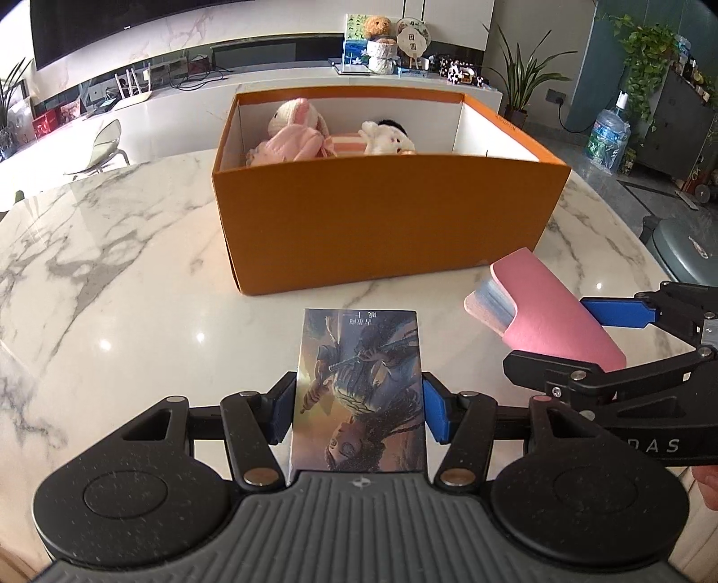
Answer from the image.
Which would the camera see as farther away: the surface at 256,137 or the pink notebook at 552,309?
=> The surface at 256,137.
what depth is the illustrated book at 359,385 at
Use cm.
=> 13.3 centimeters.
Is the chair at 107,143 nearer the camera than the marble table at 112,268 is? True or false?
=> False.
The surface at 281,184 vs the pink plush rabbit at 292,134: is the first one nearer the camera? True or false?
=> True.
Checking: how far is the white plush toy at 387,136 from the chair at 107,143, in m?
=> 1.321 meters.
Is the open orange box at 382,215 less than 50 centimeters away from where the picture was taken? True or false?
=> True.
